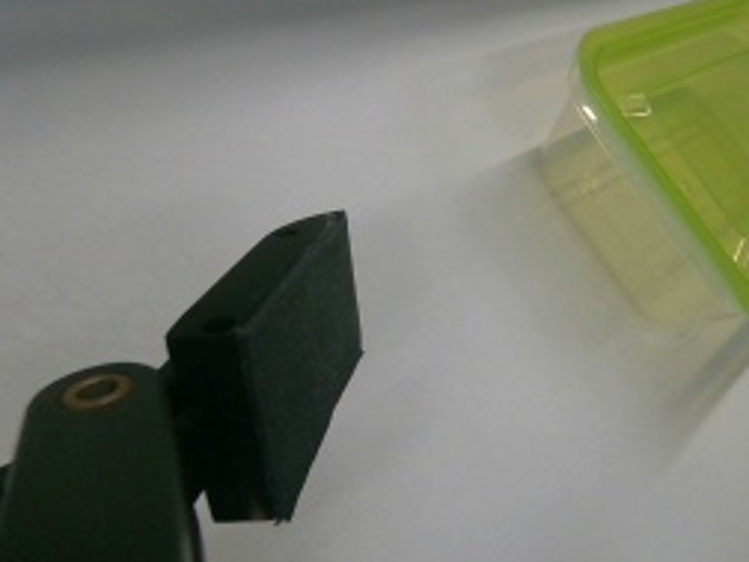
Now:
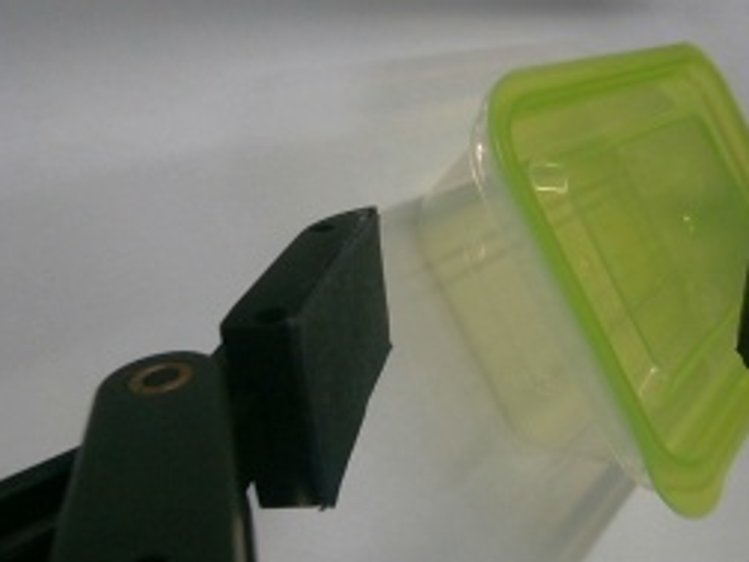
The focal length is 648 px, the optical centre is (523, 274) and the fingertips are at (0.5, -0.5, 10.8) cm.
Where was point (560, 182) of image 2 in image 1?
[644, 109]
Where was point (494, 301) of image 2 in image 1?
[610, 219]
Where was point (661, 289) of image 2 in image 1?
out of view
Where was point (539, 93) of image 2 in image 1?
[618, 42]
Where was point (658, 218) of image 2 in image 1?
[745, 145]
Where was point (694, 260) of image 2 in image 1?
out of view
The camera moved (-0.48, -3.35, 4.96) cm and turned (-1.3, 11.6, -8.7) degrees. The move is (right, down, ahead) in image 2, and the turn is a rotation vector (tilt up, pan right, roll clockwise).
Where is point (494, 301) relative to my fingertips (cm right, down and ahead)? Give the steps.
In image 1: (610, 219)
Lens distortion: small
Corrected for the turn = (610, 219) rotated by (1.3, -11.6, 8.7) degrees = (487, 208)
Parallax in y = 208 − 301 = -93 px
Pixels from centre = 208 − 274 = -66 px
Depth = (focal length × move down − pixels from centre × move ahead) / parallax = (648 × (-3.35) − (-66) × 4.96) / (-93) = (-2170.8 − (-327.36)) / (-93) = -1843.44 / (-93) = 19.8 cm
Right of the camera = (x − centre x) × depth / focal length = (494 − 523) × 19.8 / 648 = -0.9 cm
Down from the camera = (y − centre y) × depth / focal length = (301 − 274) × 19.8 / 648 = 0.8 cm
From the fingertips = (right, down, depth) − fingertips = (-0.9, 0.8, 19.8) − (0.5, -0.5, 10.8) = (-1.4, 1.3, 9.0) cm
Would closing now pinch that exact spot? no
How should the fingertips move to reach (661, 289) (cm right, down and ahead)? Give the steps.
In image 1: out of view, so can't triangulate
Depth by eye ≈ 18.6 cm
Right of the camera = (x − centre x) × depth / focal length = (661 − 523) × 18.6 / 648 = 4.0 cm
Down from the camera = (y − centre y) × depth / focal length = (289 − 274) × 18.6 / 648 = 0.4 cm
From the fingertips = (right, down, depth) − fingertips = (4.0, 0.4, 18.6) − (0.5, -0.5, 10.8) = (3.5, 0.9, 7.8) cm
Would closing now pinch that exact spot? no
